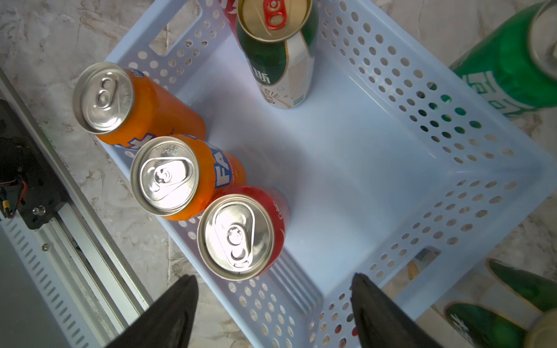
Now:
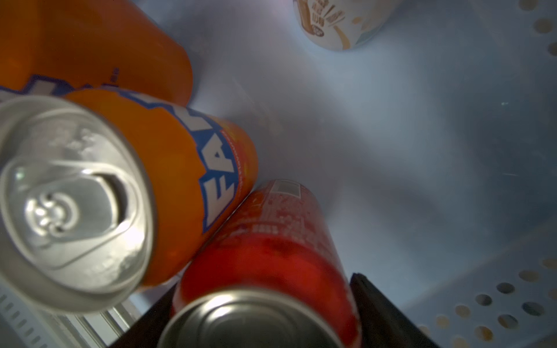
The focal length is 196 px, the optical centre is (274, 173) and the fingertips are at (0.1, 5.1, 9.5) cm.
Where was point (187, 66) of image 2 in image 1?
[203, 124]
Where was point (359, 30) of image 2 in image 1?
[290, 99]
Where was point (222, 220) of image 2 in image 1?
[222, 192]
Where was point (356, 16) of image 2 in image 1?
[285, 95]
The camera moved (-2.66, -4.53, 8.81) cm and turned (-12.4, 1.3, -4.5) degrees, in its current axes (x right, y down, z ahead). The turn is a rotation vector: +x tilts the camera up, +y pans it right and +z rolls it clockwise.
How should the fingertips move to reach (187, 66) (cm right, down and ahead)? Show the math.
Same point in image 1: (203, 124)
Lens distortion: small
Without the rotation = (203, 124) rotated by (12.4, -1.3, 4.5) degrees = (198, 69)
Parallax in x = 198 − 187 = 11 px
Pixels from centre = 198 − 274 = -76 px
Depth = (focal length × move right − pixels from centre × move ahead) / parallax = (196 × (-2.66) − (-76) × 8.81) / 11 = (-521.36 − (-669.56)) / 11 = 148.2 / 11 = 13.5 cm
Right of the camera ≈ -6.0 cm
Down from the camera ≈ -6.9 cm
From the fingertips = (right, down, depth) − fingertips = (-6.0, -6.9, 13.5) − (0.1, 5.1, 9.5) = (-6.1, -12.0, 4.0) cm
If I closed now, would that point be between the fingertips? no
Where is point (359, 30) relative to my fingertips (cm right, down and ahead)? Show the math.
Same point in image 1: (290, 99)
Lens distortion: small
Without the rotation = (290, 99) rotated by (12.4, -1.3, 4.5) degrees = (295, 47)
Parallax in x = 295 − 359 = -64 px
Pixels from centre = 295 − 274 = 21 px
Depth = (focal length × move right − pixels from centre × move ahead) / parallax = (196 × (-2.66) − 21 × 8.81) / (-64) = (-521.36 − 185.01) / (-64) = -706.37 / (-64) = 11.0 cm
Right of the camera ≈ 4.8 cm
Down from the camera ≈ -7.5 cm
From the fingertips = (right, down, depth) − fingertips = (4.8, -7.5, 11.0) − (0.1, 5.1, 9.5) = (4.7, -12.6, 1.5) cm
If I closed now, would that point be between the fingertips? no
